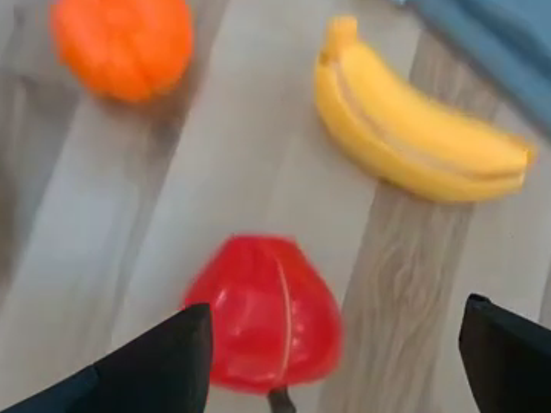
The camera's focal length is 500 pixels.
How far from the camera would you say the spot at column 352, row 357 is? Close to 207 millimeters.
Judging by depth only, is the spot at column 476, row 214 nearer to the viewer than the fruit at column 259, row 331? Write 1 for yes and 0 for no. 0
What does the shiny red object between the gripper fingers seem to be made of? It seems to be made of glossy plastic.
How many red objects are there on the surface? Just one.
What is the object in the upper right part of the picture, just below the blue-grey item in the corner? It is a yellow toy banana.
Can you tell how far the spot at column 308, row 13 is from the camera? It's roughly 229 millimeters from the lens.
